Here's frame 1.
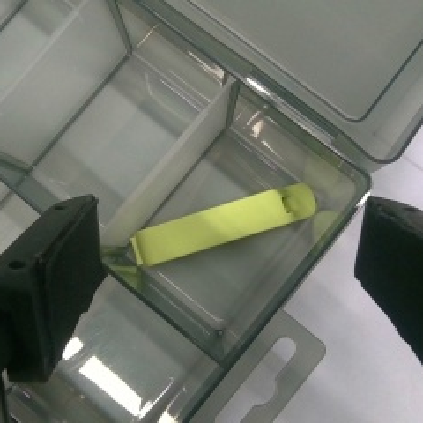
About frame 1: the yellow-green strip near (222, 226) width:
0.5 inches
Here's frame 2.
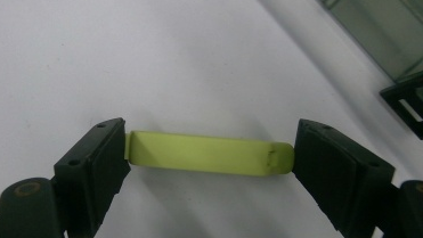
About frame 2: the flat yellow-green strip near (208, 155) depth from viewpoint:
3.4 inches
